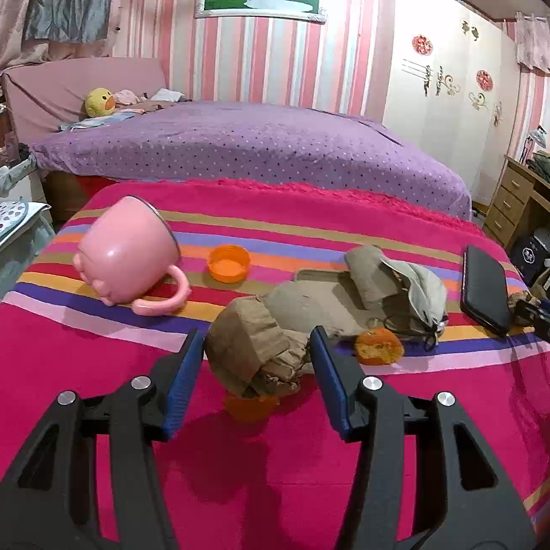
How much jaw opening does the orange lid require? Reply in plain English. Something like 4.1 centimetres.
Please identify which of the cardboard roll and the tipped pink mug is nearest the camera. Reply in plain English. The tipped pink mug.
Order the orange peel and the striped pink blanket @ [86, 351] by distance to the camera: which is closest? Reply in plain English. The orange peel sits closer.
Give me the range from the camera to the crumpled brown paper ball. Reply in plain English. Close to 9.8 centimetres.
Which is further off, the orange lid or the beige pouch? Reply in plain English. It would be the orange lid.
